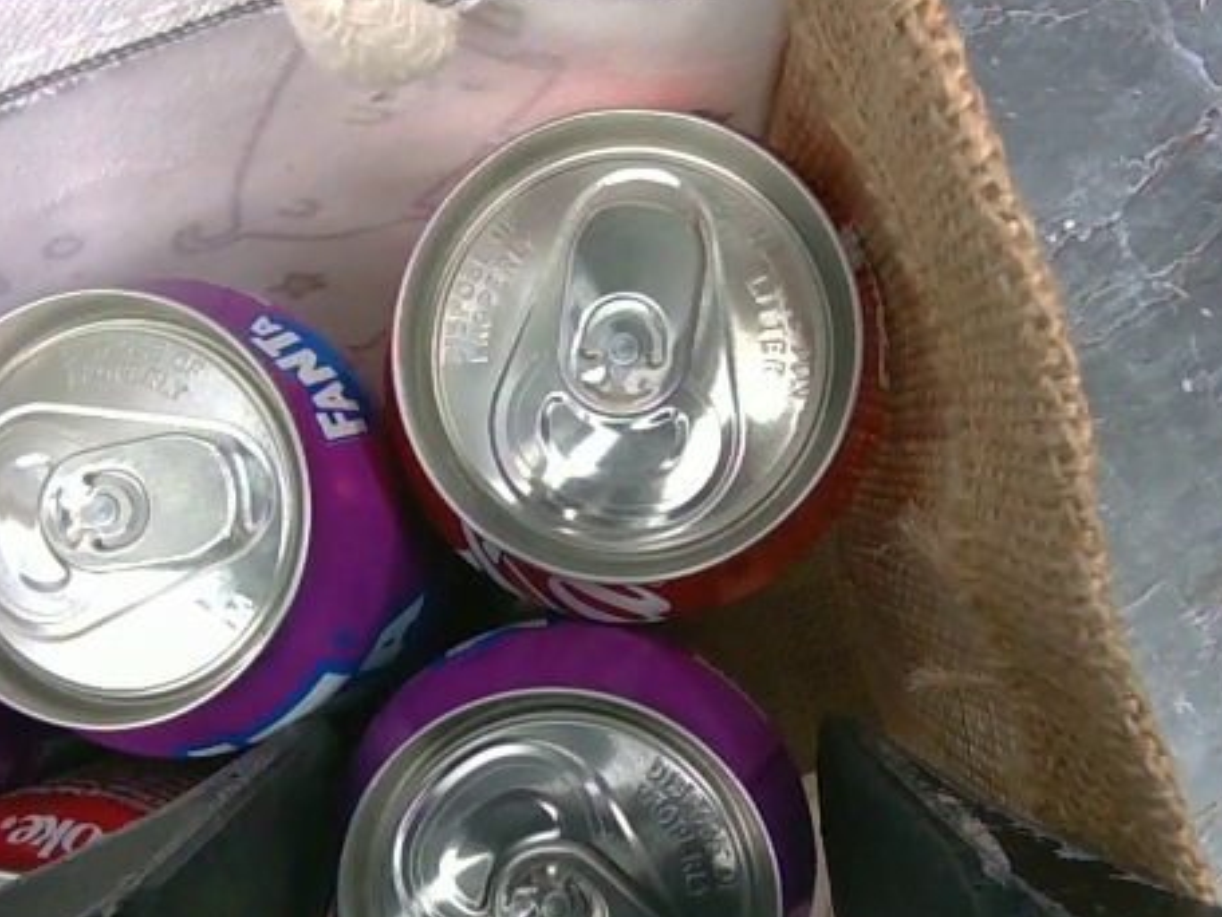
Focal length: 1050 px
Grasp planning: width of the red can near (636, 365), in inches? The red can near (636, 365): about 2.2in.
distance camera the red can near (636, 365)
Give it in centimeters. About 11.9cm.
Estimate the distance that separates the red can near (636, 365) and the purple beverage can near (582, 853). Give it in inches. About 2.2in apart.
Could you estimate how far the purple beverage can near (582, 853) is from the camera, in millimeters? Approximately 119mm.
